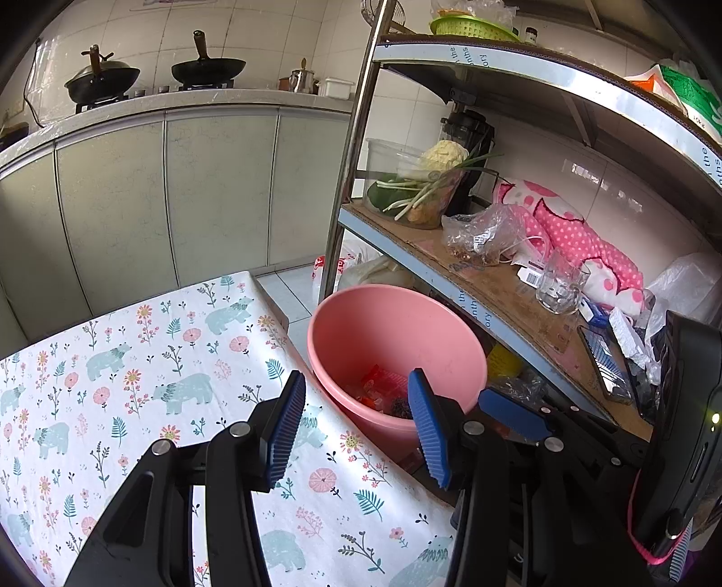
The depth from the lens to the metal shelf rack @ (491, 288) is 40.7 centimetres.
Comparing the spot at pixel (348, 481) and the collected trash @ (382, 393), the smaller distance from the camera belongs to the spot at pixel (348, 481).
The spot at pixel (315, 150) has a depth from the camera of 93.2 centimetres.
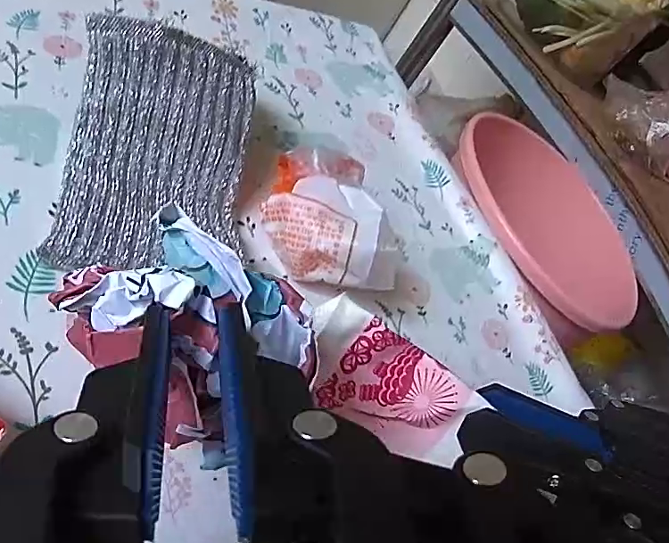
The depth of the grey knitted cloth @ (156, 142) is 23.0 centimetres.
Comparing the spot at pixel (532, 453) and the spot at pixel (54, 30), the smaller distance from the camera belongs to the spot at pixel (532, 453).
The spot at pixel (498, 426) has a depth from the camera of 18.2 centimetres.
